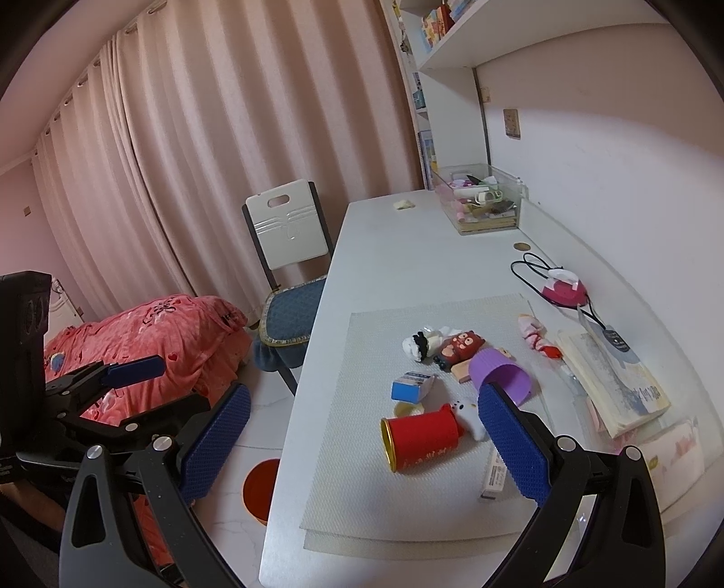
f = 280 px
From the camera, how far is the surface at (515, 326)? Measure in inches. Leave out the unit.
Answer:
17.1
Tell me how far into the scene the surface at (574, 147) sits, measured from the camera. Measure in inches. Leave out the unit.
Answer:
14.1
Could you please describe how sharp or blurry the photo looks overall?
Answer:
The photo looks reasonably sharp overall, with the main objects easy to make out.
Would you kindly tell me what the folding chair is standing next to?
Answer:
The folding chair is standing next to the long white desk.
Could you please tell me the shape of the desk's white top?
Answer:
Long and rectangular
What's the range from the camera to the tipped red cup at (421, 440)? Measure in inches. Leave out the unit.
Answer:
10.7
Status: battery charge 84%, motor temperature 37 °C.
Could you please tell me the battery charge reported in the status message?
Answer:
84%
